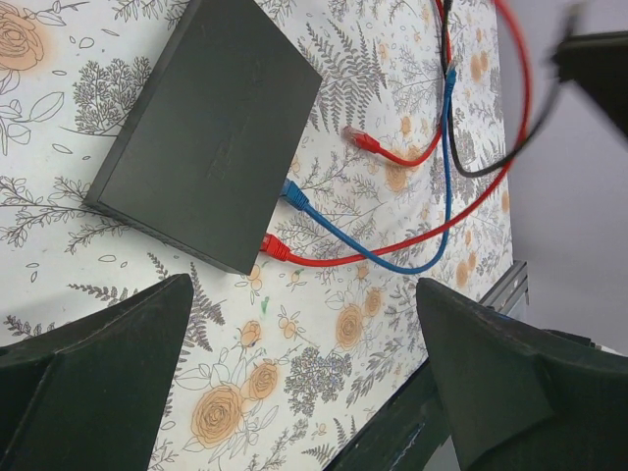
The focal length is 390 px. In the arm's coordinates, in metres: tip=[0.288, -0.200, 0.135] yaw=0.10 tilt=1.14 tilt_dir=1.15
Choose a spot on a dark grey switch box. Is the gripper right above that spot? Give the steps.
Dark grey switch box: pixel (192, 172)
Where the gripper would land: (161, 273)
Offset right in the picture ≈ 0.004 m
Offset up in the picture ≈ 0.057 m
Picture right, in the arm's axes = (cos(yaw), sin(yaw)) = (cos(0.10), sin(0.10)) = (0.995, 0.100)
Picture up, in the arm's axes = (-sin(yaw), cos(yaw)) = (-0.100, 0.995)
Move = offset right * picture right + offset up * picture up = 0.004 * (0.995, 0.100) + 0.057 * (-0.100, 0.995) = (-0.002, 0.057) m
Target = tip + move = (0.288, -0.200) + (-0.002, 0.057) = (0.286, -0.143) m
Length of the move = sqrt((-0.002)^2 + 0.057^2) = 0.057 m
Lined up (within 0.02 m)? 0.057 >= 0.02, so no
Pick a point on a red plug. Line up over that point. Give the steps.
Red plug: pixel (360, 139)
Where the gripper would land: (161, 273)
Offset right in the picture ≈ 0.180 m
Offset up in the picture ≈ 0.117 m
Picture right, in the arm's axes = (cos(yaw), sin(yaw)) = (cos(0.10), sin(0.10)) = (0.995, 0.100)
Picture up, in the arm's axes = (-sin(yaw), cos(yaw)) = (-0.100, 0.995)
Move = offset right * picture right + offset up * picture up = 0.180 * (0.995, 0.100) + 0.117 * (-0.100, 0.995) = (0.167, 0.134) m
Target = tip + move = (0.288, -0.200) + (0.167, 0.134) = (0.455, -0.066) m
Length of the move = sqrt(0.167^2 + 0.134^2) = 0.214 m
Lined up already (within 0.02 m)? 0.214 >= 0.02, so no
